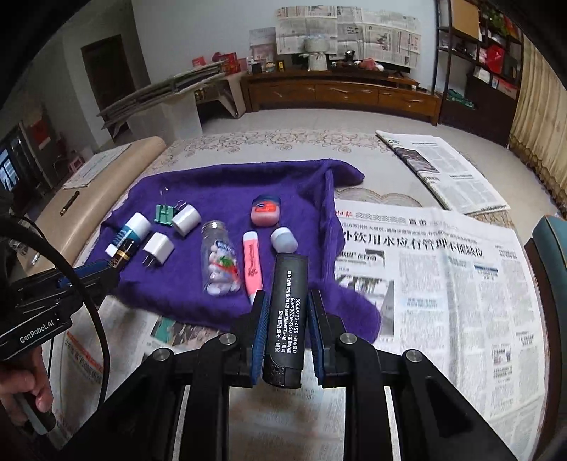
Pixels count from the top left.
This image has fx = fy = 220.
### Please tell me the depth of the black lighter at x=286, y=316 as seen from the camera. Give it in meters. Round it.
0.11 m

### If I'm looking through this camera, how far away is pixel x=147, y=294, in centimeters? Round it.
18 cm

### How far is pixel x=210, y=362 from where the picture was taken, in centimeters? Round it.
6 cm

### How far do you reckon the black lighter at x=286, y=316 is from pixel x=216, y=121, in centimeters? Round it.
218 cm

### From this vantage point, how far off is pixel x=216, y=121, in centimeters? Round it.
180 cm

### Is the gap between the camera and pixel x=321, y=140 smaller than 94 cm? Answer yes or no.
yes

